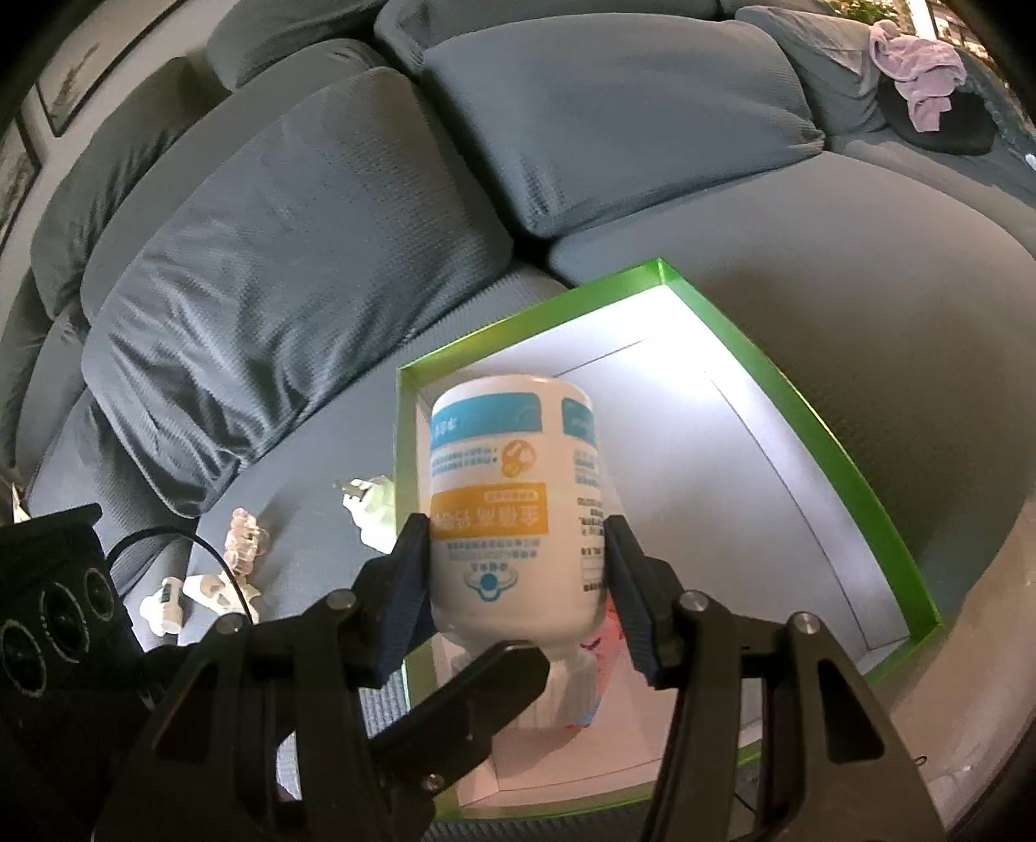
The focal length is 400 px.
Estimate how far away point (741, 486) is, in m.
0.192
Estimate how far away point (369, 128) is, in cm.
31.0
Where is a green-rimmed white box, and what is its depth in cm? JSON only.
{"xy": [731, 484], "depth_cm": 19.5}
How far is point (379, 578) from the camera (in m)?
0.086
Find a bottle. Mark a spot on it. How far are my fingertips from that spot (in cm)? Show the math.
Where the fingertips would meet: at (522, 538), depth ≈ 12.9 cm
Bottle: at (516, 515), depth ≈ 9.8 cm
Ahead = object depth - fingertip depth = 9.8 - 12.9 = -3.1 cm
Right of the fingertips ≈ -0.2 cm
Down from the fingertips ≈ -1.5 cm
Distance = √(ahead² + right² + down²) = √((-3.1)² + (-0.2)² + (-1.5)²) = 3.4 cm
